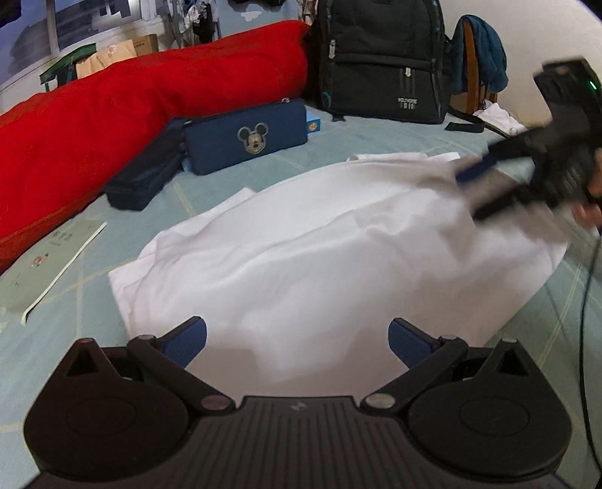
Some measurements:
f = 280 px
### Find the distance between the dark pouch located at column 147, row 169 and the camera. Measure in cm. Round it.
35

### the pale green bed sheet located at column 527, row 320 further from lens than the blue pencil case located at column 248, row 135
No

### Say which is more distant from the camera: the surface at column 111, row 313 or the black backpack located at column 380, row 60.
black backpack located at column 380, row 60

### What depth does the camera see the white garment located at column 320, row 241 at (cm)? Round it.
24

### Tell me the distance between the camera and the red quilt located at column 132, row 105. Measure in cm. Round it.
38

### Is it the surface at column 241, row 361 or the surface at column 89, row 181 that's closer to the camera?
surface at column 241, row 361

